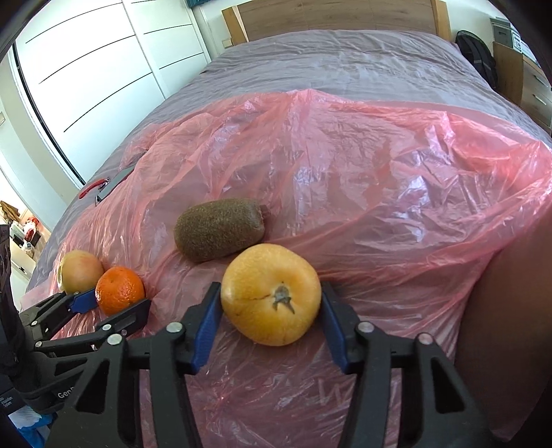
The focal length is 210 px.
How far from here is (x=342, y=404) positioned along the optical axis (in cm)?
7.4

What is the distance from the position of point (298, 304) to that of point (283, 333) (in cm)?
1.6

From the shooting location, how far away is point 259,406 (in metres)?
0.082

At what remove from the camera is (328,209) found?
0.433 feet

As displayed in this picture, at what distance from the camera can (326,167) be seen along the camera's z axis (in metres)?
0.154

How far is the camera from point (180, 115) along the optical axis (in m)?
0.418

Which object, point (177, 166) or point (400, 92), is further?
point (400, 92)

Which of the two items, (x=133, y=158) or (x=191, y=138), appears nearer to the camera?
(x=191, y=138)

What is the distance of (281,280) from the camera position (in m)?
0.095

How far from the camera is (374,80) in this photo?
11.79 inches

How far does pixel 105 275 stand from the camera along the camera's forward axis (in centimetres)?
13.3

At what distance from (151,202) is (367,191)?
19.4 cm

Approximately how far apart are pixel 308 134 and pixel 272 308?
0.153 m

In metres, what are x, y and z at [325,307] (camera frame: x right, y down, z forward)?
(0.026, 0.036, 0.093)

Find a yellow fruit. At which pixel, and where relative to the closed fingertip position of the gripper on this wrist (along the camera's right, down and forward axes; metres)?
(270, 296), offset (-0.001, -0.008, -0.038)

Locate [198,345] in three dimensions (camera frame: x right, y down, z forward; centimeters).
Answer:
(-2.7, 4.3, 6.9)

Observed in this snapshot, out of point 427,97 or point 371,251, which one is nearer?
point 371,251

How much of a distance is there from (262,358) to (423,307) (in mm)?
93

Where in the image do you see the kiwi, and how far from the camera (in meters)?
[220,229], 0.138 meters
